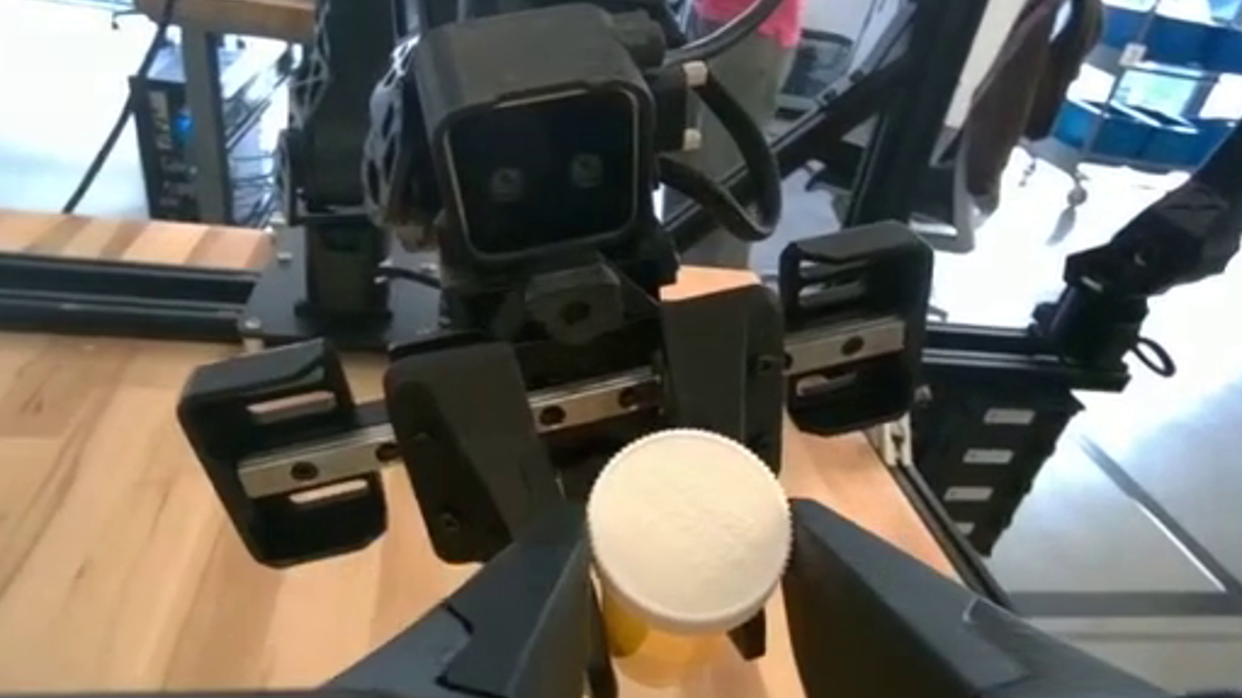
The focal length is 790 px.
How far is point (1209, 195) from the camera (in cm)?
56.5
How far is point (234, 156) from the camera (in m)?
1.788
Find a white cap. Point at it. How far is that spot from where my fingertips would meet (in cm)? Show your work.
Where the fingertips would meet: pixel (684, 539), depth ≈ 11.0 cm
White cap: pixel (686, 504), depth ≈ 9.5 cm
Ahead = object depth - fingertip depth = 9.5 - 11.0 = -1.5 cm
Right of the fingertips ≈ -0.1 cm
Down from the fingertips ≈ -0.7 cm
Straight-line distance = sqrt(ahead^2 + right^2 + down^2) = sqrt((-1.5)^2 + (-0.1)^2 + (-0.7)^2) = 1.7 cm
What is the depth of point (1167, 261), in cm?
58.9
